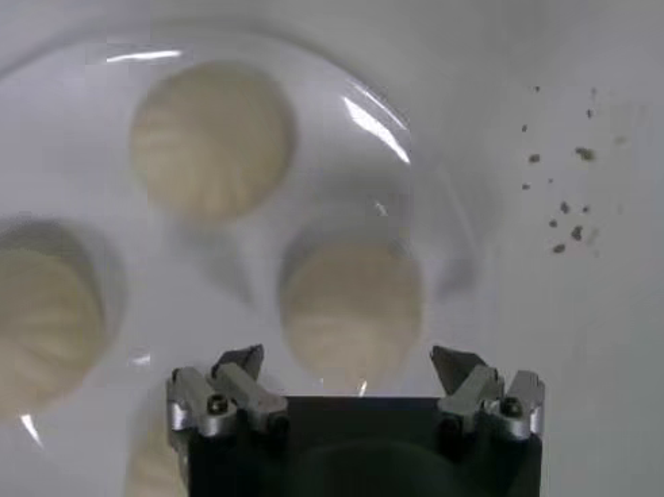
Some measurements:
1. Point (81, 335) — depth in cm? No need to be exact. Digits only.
24
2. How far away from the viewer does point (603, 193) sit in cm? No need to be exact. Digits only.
32
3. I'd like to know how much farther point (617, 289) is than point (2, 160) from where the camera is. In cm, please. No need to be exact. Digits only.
10
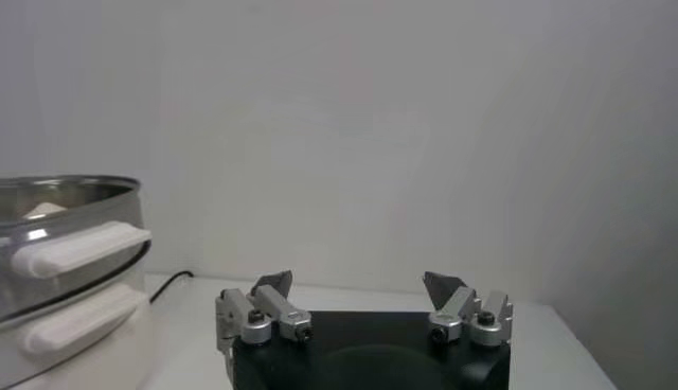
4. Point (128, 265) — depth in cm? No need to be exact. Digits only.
34
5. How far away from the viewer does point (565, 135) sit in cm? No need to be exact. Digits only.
50
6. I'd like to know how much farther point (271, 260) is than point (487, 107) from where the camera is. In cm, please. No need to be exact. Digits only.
13
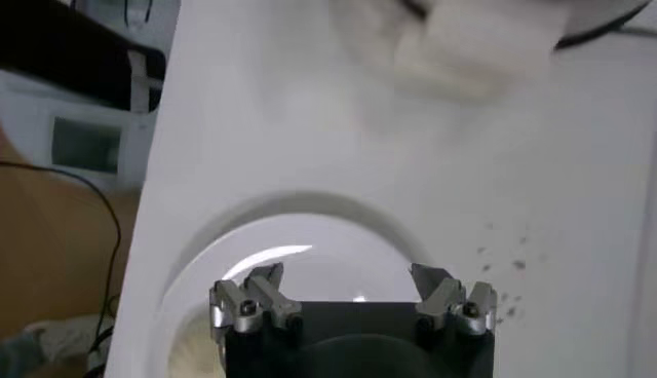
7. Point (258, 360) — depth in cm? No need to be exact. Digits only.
13
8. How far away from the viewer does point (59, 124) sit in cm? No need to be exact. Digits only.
86
